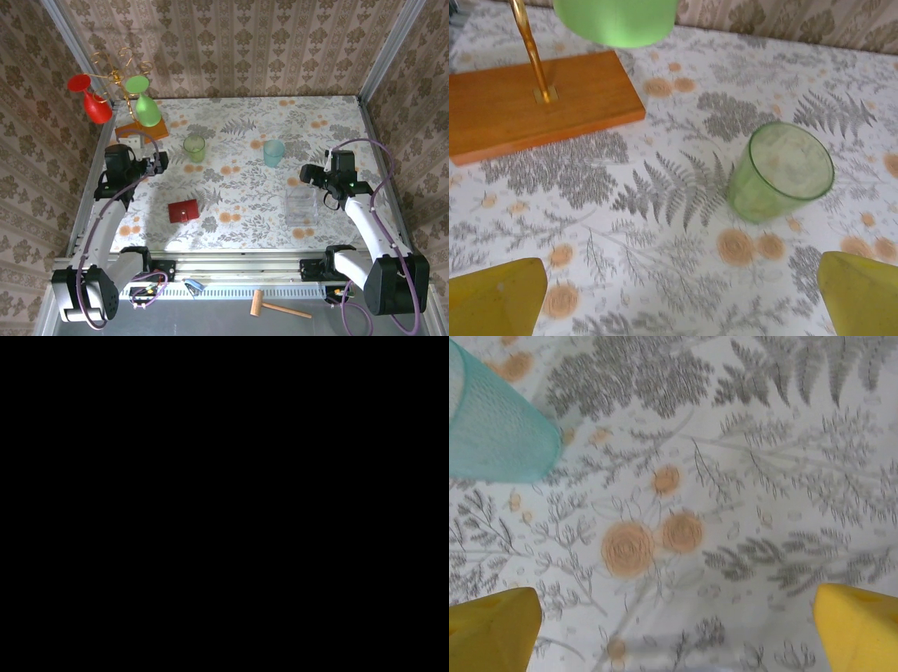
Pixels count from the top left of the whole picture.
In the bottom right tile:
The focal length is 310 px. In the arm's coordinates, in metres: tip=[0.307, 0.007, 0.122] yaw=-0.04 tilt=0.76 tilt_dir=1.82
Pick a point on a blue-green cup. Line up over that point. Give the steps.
Blue-green cup: at (484, 423)
Where the gripper would land: (720, 586)
Error right in the image ≈ -0.113 m
Error up in the image ≈ 0.089 m
Image right, in the arm's axes = (cos(yaw), sin(yaw)) = (cos(-0.04), sin(-0.04)) = (0.999, -0.040)
Image up, in the arm's axes = (-sin(yaw), cos(yaw)) = (0.040, 0.999)
Move = error right × image right + error up × image up = -0.113 × (0.999, -0.040) + 0.089 × (0.040, 0.999) = (-0.109, 0.093) m
New position = tip + move = (0.307, 0.007) + (-0.109, 0.093) = (0.198, 0.100) m
Distance to move = √((-0.109)² + 0.093²) = 0.143 m
Lined up to begin with (within 0.02 m)? 0.143 ≥ 0.02, so no
